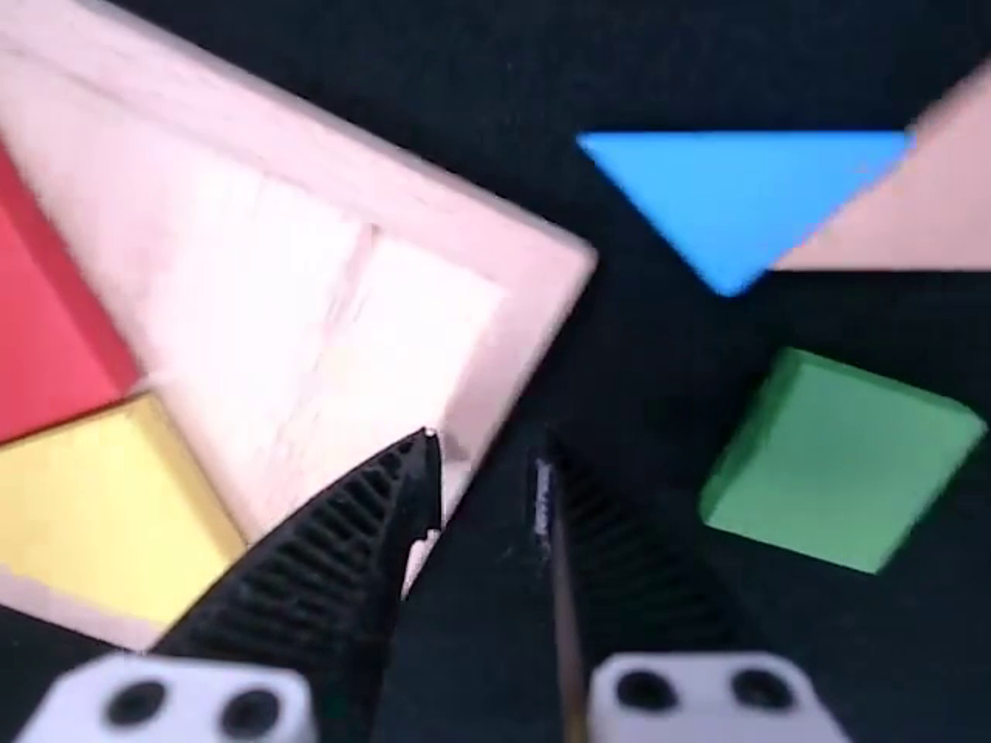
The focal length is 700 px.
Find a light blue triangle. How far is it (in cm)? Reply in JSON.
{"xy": [744, 186], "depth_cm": 10.6}
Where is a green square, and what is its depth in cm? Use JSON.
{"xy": [844, 455], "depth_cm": 12.3}
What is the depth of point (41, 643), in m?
0.163
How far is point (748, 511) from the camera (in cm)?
12.9
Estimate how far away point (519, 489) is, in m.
0.140
